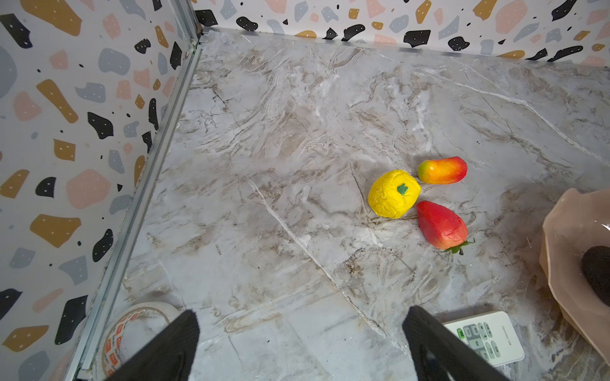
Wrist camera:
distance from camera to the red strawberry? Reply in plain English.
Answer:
I'd estimate 11.6 in.
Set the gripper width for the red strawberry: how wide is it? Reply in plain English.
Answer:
That'd be about 2.1 in.
